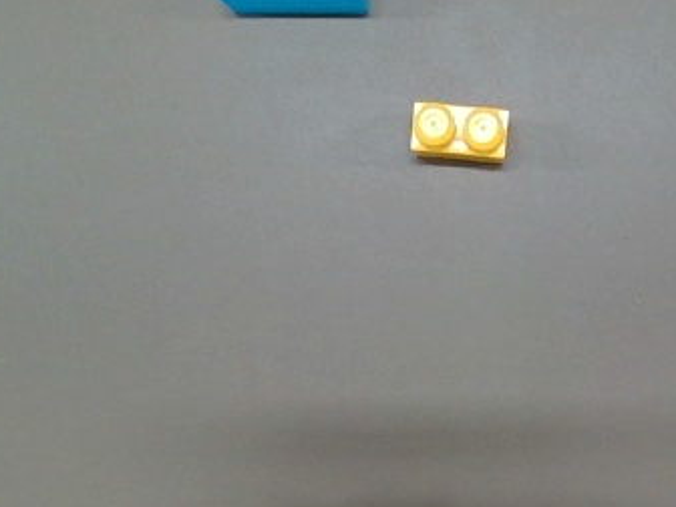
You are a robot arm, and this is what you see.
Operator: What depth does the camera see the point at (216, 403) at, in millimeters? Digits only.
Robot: 580
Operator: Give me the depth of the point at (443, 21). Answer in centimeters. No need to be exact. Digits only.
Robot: 55
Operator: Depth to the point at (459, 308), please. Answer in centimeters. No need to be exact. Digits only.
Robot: 55
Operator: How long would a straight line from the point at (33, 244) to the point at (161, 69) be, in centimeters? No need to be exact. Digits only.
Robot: 15
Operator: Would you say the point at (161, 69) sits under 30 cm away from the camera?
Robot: no
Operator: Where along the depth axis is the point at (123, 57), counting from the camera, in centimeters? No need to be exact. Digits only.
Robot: 58
